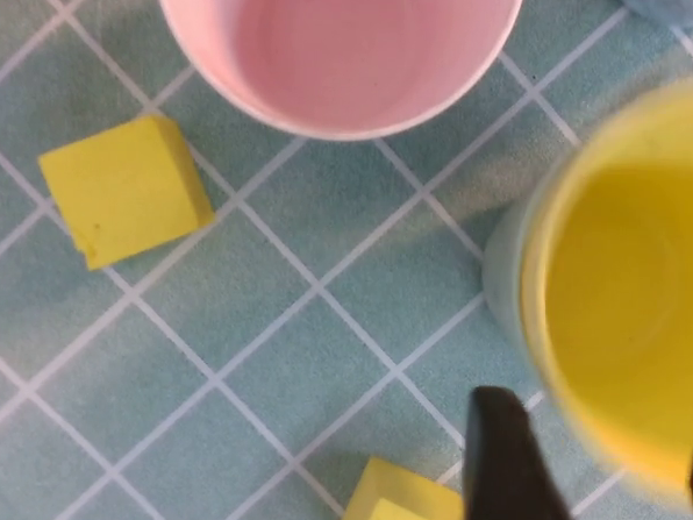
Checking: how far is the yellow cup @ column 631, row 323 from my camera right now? Looks like 232 mm.
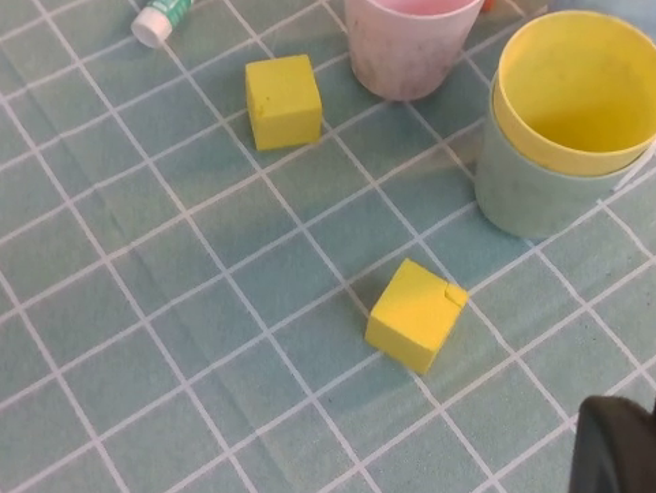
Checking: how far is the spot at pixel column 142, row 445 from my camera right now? Looks like 389 mm.
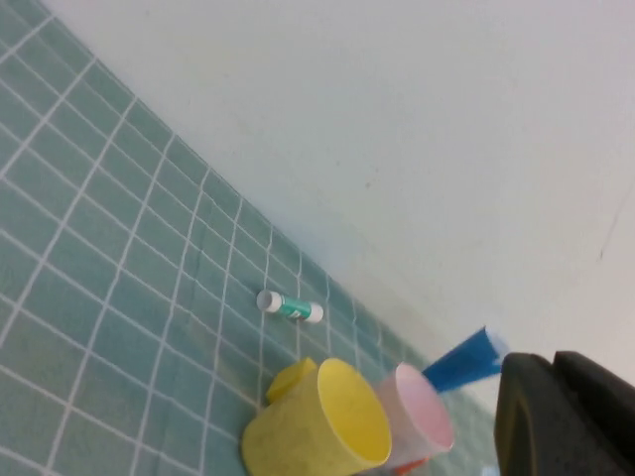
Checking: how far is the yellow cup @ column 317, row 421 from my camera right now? Looks like 386 mm.
